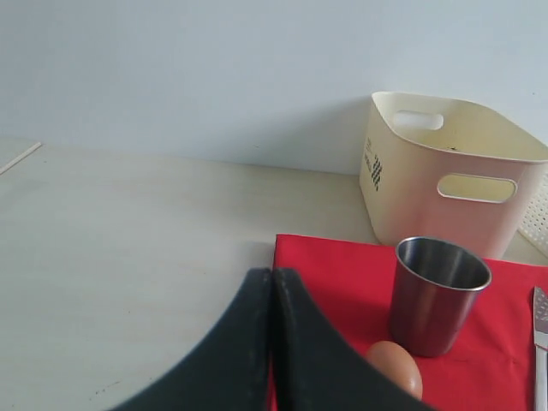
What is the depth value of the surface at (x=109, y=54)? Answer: 25.0 inches
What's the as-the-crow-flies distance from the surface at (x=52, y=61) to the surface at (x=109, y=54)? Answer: 3.5 inches
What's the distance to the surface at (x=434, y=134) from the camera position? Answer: 26.7 inches
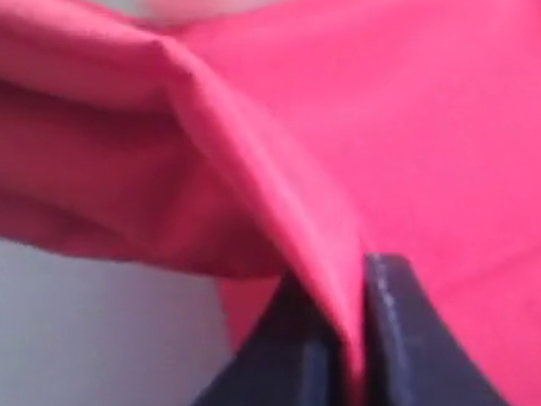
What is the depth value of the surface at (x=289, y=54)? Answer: 13.4 inches
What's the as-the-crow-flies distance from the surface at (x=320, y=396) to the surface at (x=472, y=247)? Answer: 8.8 inches
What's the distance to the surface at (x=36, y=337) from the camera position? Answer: 12.3 inches
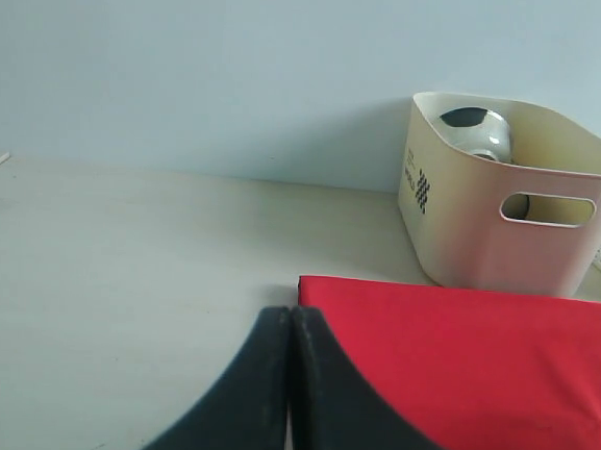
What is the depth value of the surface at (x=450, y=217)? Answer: 19.2 inches
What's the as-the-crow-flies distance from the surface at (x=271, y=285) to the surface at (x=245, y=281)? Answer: 1.0 inches
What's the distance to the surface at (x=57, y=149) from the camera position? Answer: 26.5 inches
